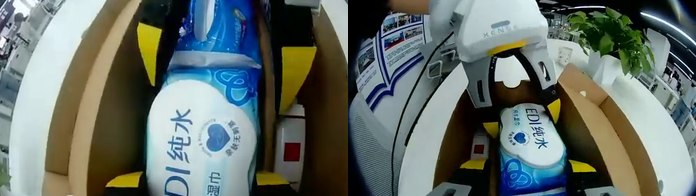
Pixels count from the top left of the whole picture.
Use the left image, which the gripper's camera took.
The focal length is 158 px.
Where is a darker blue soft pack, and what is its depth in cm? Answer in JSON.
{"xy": [220, 14], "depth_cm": 12.1}
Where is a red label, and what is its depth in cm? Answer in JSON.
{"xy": [290, 151], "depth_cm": 10.6}
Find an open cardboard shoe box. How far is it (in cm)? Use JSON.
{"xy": [101, 102], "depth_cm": 8.8}
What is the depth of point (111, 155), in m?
0.094
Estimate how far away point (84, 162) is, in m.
0.082
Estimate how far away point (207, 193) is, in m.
0.087
